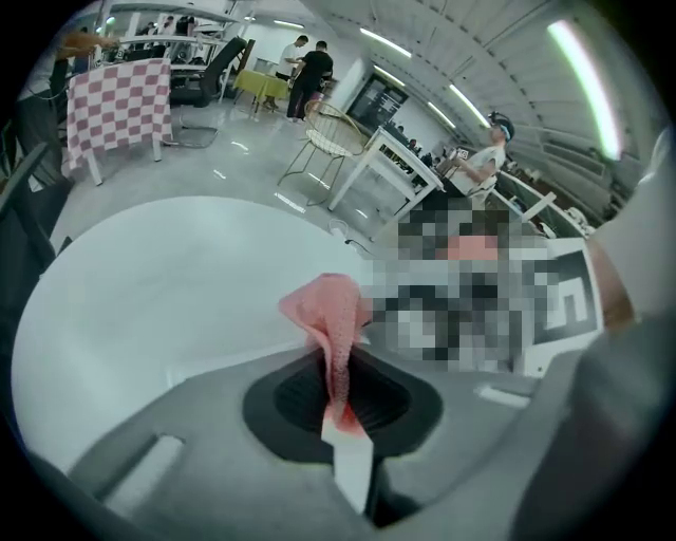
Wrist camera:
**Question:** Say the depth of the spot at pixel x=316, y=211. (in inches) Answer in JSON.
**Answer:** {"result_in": 54.8}

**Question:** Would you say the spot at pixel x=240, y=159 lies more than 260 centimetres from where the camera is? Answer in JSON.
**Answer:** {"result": false}

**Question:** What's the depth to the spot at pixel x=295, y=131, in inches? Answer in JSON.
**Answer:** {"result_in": 84.3}

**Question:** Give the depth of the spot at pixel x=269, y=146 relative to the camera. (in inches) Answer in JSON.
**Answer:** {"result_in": 60.8}

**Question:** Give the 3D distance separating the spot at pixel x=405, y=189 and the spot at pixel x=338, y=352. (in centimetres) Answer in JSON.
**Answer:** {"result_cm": 139.0}

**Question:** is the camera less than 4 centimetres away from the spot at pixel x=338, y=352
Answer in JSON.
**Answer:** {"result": false}

